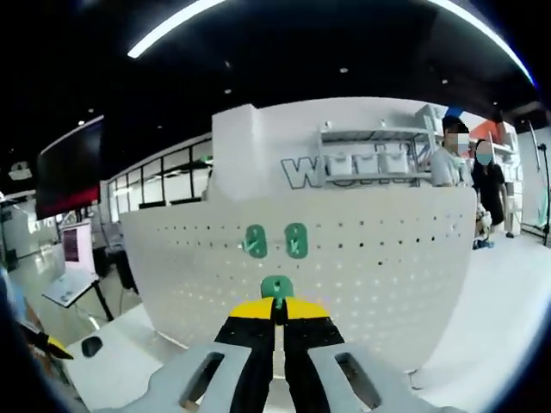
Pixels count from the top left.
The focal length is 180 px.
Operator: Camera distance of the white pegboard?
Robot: About 7.5 in.
